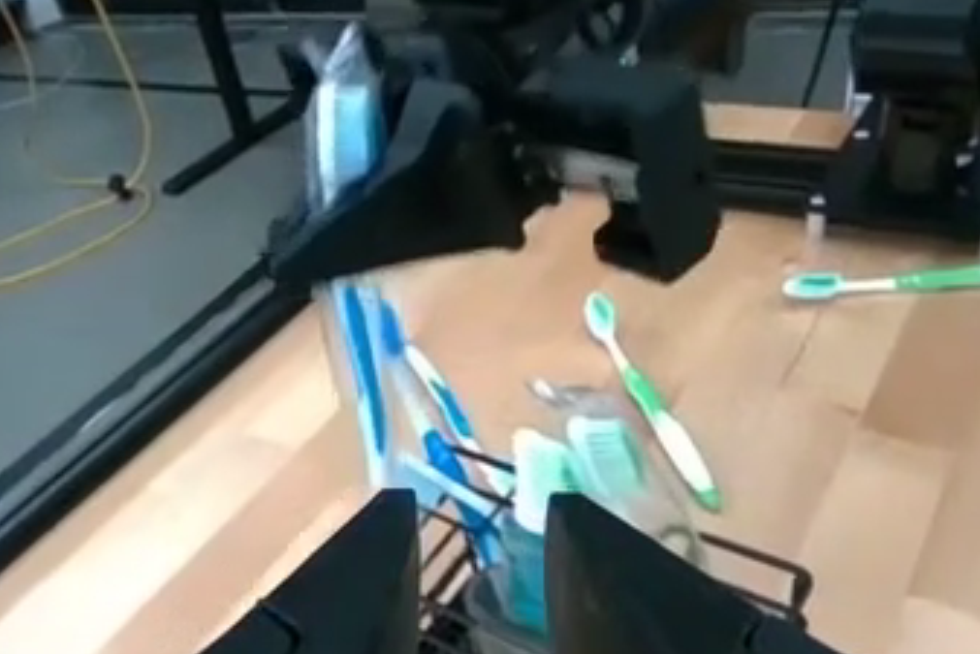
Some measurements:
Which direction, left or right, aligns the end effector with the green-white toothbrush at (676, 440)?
right
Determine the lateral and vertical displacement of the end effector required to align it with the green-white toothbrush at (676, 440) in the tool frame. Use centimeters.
right by 14.6; down by 15.9
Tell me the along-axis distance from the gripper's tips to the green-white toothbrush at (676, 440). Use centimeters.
37.6
